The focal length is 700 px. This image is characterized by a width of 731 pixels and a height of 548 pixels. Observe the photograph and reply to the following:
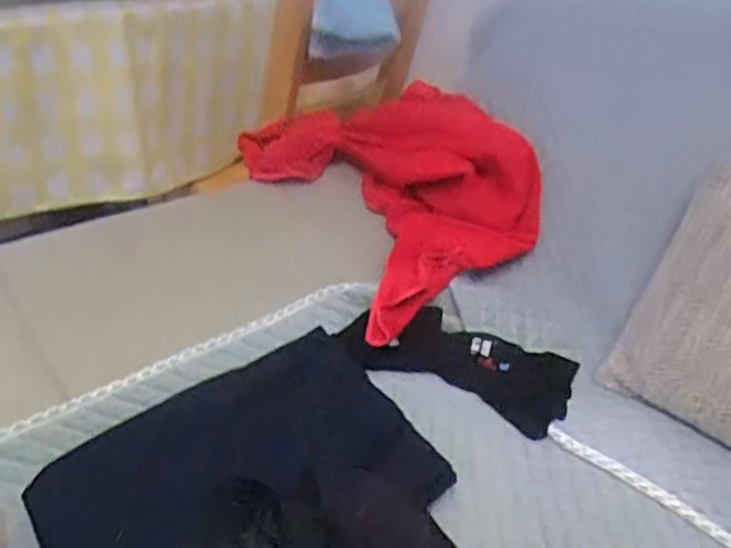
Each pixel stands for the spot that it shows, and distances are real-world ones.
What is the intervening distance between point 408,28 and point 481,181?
0.539 metres

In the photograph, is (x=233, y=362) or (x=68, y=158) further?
(x=68, y=158)

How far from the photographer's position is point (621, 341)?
0.907 m

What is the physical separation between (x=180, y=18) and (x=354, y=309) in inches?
26.06

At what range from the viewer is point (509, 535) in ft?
2.196

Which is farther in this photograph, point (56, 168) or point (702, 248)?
point (56, 168)

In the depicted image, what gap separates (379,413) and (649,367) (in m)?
0.360

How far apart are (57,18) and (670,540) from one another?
3.647 ft

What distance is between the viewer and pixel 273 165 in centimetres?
113.2

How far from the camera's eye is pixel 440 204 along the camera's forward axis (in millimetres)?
1112

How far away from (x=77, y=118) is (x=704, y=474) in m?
1.097

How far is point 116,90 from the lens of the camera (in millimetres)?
1241

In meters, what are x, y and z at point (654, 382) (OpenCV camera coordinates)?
(0.361, 0.136, 0.861)

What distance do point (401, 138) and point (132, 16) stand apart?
1.669 feet

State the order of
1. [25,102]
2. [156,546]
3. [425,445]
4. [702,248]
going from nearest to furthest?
[156,546]
[425,445]
[702,248]
[25,102]

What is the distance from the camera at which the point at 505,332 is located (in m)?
0.966

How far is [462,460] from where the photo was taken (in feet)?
2.448

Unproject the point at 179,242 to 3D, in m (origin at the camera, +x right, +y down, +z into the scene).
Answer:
(-0.340, -0.058, 1.287)

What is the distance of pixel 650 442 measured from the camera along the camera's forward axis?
0.807 m

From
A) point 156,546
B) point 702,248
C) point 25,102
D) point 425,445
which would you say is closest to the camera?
point 156,546

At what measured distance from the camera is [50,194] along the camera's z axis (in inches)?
48.93

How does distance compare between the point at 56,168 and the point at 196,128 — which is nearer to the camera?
the point at 56,168

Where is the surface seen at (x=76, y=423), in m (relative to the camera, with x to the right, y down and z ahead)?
(-0.310, 0.160, 0.755)
